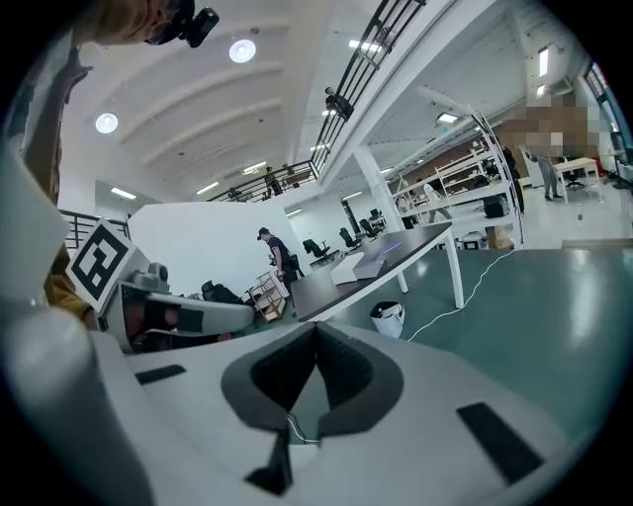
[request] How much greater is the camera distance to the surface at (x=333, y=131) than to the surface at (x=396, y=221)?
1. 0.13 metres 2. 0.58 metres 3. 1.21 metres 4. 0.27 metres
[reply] 2.
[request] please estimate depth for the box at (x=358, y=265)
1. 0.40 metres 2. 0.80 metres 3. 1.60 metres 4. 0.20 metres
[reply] 2.
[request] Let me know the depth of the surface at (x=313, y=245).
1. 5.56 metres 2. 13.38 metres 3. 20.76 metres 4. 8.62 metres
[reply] 1.
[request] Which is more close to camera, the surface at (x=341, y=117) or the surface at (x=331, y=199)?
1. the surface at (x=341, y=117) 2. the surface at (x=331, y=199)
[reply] 1.
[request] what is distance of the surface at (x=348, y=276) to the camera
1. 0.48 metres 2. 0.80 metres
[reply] 2.
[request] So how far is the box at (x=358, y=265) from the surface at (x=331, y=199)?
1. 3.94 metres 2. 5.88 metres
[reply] 2.
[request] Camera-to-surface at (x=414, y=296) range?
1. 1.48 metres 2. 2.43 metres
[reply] 1.
